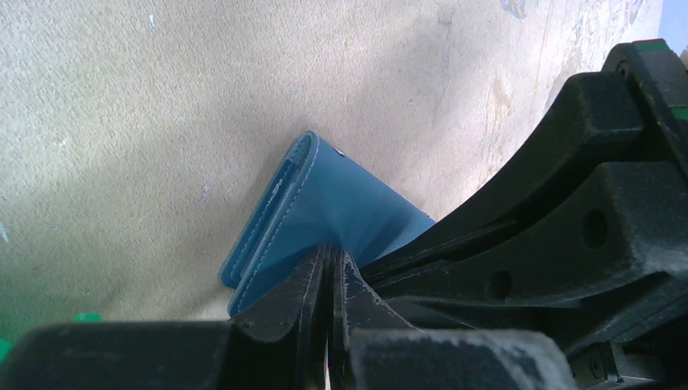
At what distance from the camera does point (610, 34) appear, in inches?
14
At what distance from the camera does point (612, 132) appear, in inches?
3
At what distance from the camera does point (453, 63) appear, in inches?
8
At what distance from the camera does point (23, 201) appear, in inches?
4
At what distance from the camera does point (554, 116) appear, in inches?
3
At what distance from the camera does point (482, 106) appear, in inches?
9
